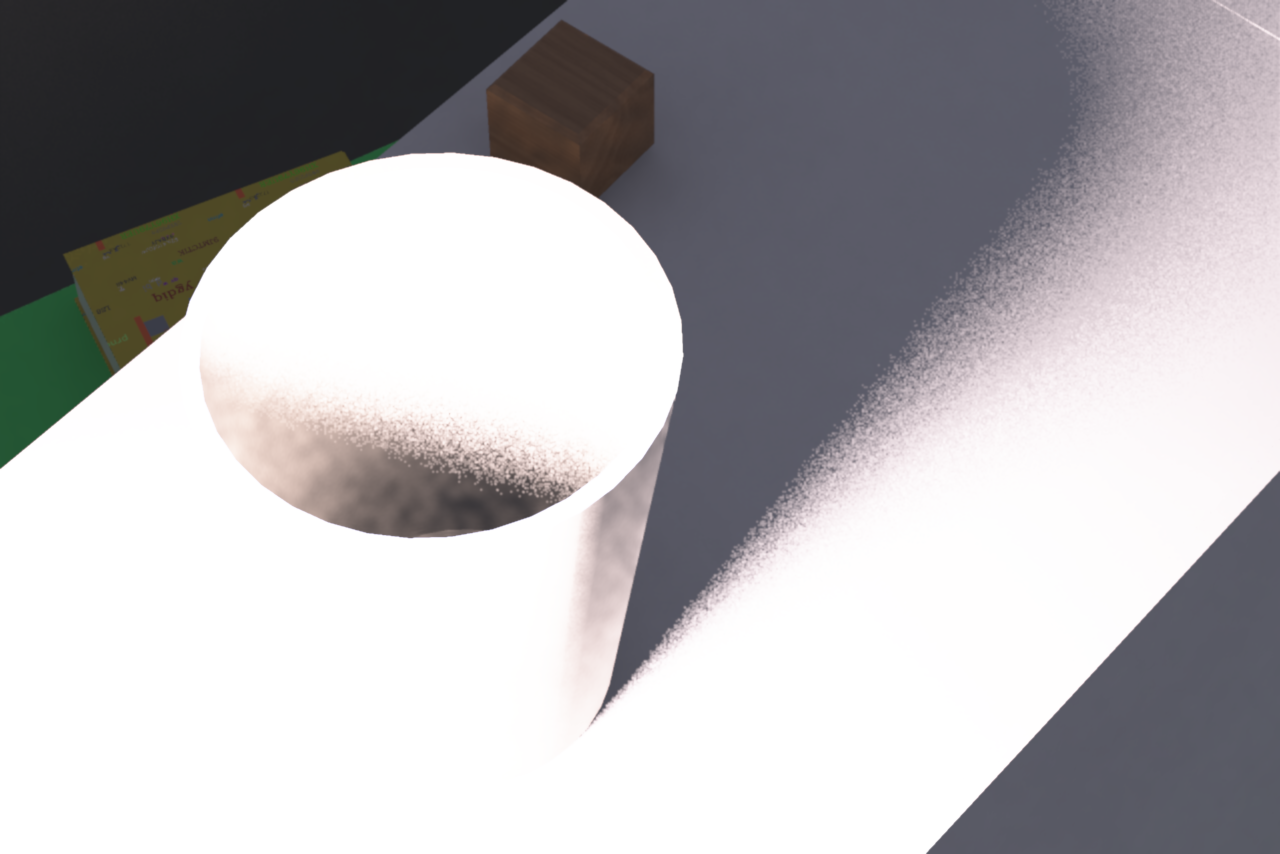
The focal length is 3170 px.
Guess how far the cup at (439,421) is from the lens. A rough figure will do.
545 millimeters
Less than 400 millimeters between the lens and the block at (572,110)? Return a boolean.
false
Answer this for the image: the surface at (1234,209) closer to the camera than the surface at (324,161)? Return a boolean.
true
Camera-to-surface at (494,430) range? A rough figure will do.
546 millimeters
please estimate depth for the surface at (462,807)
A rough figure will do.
538 millimeters
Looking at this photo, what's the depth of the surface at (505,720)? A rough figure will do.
518 millimeters
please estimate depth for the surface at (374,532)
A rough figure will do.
559 millimeters
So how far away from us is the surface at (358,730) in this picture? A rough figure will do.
529 millimeters
